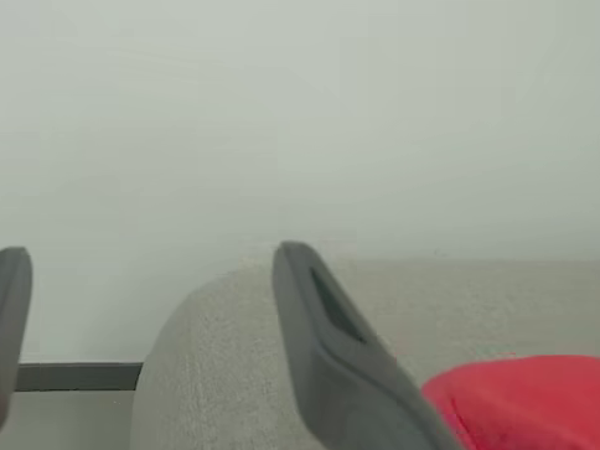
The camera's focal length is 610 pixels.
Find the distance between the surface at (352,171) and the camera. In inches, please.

26.3 in

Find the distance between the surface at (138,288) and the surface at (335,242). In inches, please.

8.7 in

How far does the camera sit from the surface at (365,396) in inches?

3.2 in

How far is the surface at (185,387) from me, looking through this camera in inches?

14.2 in

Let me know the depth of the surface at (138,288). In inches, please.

26.7 in

